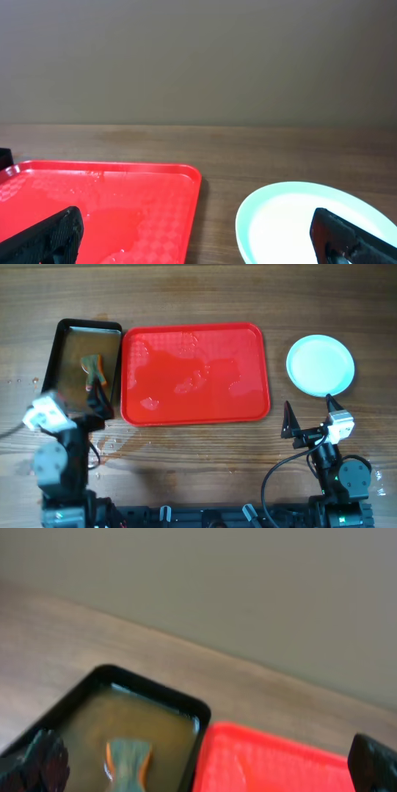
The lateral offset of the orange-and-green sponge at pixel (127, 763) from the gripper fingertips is 89 mm to the left.
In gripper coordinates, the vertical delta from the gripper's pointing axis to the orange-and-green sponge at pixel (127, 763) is 180 mm down.
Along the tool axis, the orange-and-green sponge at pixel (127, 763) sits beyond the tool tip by 157 mm.
